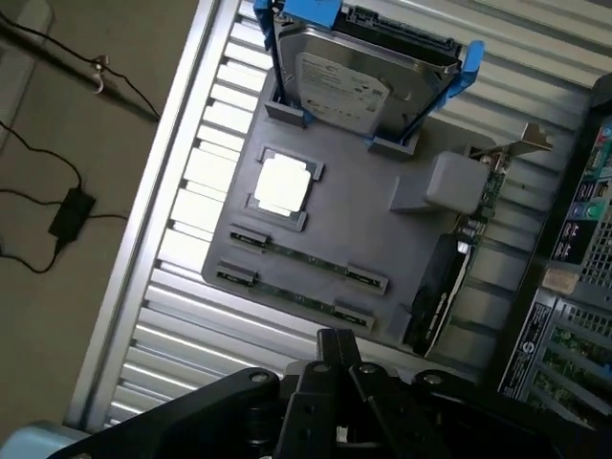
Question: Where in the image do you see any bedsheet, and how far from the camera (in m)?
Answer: Not in this picture

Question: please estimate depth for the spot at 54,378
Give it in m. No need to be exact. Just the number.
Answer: 1.24

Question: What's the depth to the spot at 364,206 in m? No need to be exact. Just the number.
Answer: 0.34

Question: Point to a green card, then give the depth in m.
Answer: 449,276, 0.27 m

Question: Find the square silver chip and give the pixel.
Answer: 283,184

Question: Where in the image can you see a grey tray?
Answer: 362,230

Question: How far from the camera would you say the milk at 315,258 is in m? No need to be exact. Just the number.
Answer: Not in view

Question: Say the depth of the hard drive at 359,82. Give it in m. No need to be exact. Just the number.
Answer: 0.23

